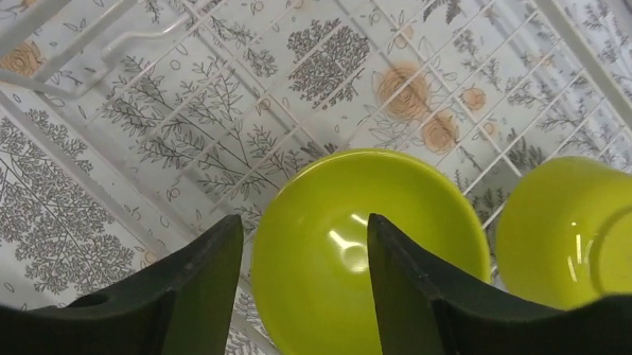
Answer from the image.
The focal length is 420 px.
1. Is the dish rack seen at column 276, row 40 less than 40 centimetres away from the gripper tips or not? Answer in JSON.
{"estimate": true}
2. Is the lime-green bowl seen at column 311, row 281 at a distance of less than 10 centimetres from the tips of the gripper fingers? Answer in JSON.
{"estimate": true}
